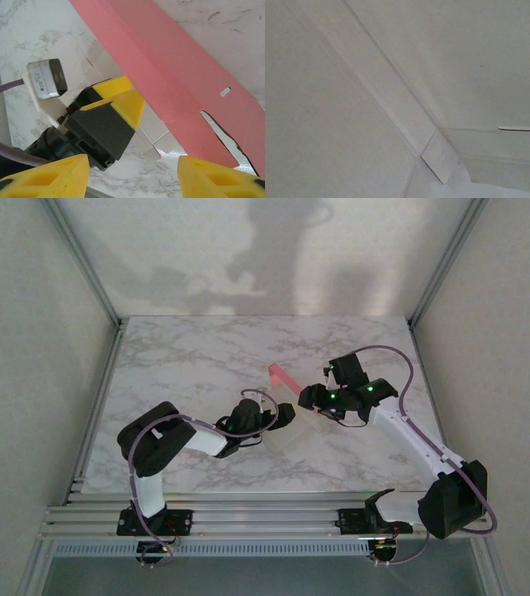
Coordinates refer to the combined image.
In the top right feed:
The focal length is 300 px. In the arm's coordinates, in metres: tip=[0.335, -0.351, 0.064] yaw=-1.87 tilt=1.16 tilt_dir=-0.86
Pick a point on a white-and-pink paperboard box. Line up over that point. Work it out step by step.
White-and-pink paperboard box: at (371, 34)
Spot straight below the gripper: (292, 161)
Error right in the image ≈ 0.043 m
Error up in the image ≈ 0.076 m
Image right, in the arm's axes = (cos(yaw), sin(yaw)) = (cos(-1.87), sin(-1.87)) = (-0.295, -0.956)
Image up, in the arm's axes = (-sin(yaw), cos(yaw)) = (0.956, -0.295)
Move = error right * image right + error up * image up = 0.043 * (-0.295, -0.956) + 0.076 * (0.956, -0.295) = (0.060, -0.064) m
Goal = tip + move = (0.335, -0.351) + (0.060, -0.064) = (0.395, -0.415) m
Length of the move = sqrt(0.060^2 + (-0.064)^2) = 0.088 m
Lined up before the move (within 0.02 m)? 0.088 >= 0.02, so no
